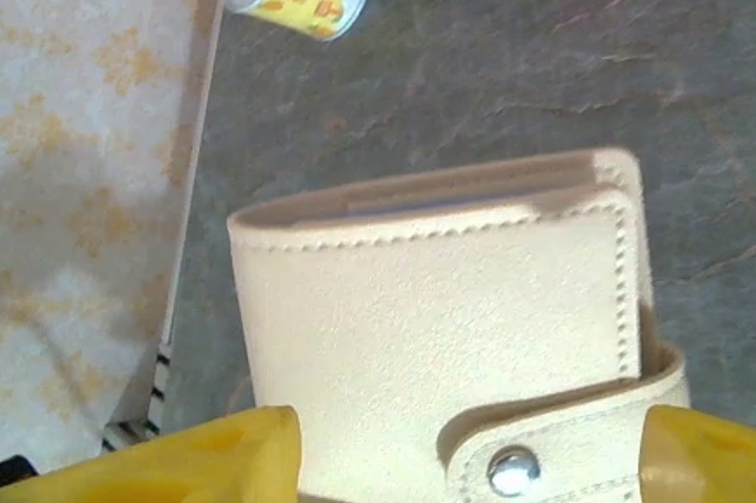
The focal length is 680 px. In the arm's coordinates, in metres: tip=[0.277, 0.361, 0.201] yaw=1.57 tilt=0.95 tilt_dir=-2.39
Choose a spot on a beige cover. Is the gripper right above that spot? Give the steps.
Beige cover: at (434, 337)
Going straight down, the gripper lands at: (633, 405)
Offset right in the picture ≈ -0.022 m
Offset up in the picture ≈ 0.013 m
Picture right, in the arm's axes = (cos(yaw), sin(yaw)) = (cos(1.57), sin(1.57)) = (0.001, 1.000)
Picture up, in the arm's axes = (-sin(yaw), cos(yaw)) = (-1.000, 0.001)
Move = offset right · picture right + offset up · picture up = -0.022 · (0.001, 1.000) + 0.013 · (-1.000, 0.001) = (-0.013, -0.022) m
New position = tip + move = (0.277, 0.361) + (-0.013, -0.022) = (0.264, 0.339) m
Distance to move = √((-0.013)² + (-0.022)²) = 0.026 m
Lined up (within 0.02 m)? 0.026 ≥ 0.02, so no
